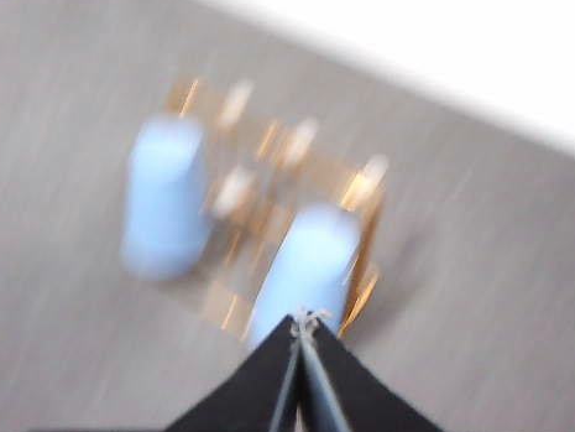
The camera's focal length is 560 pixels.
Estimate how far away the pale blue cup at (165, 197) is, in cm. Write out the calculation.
Actual size ≈ 7.0 cm
Opposite edges: (126, 194), (203, 200)
Size in pixels = sqrt((203 - 126)^2 + (200 - 194)^2) = 77 px
Distance = focal length * actual size / size in pixels = 560 * 7.0 / 77 = 50.9 cm
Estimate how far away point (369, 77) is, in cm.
85.1
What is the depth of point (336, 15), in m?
0.909
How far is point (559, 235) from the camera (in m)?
0.675
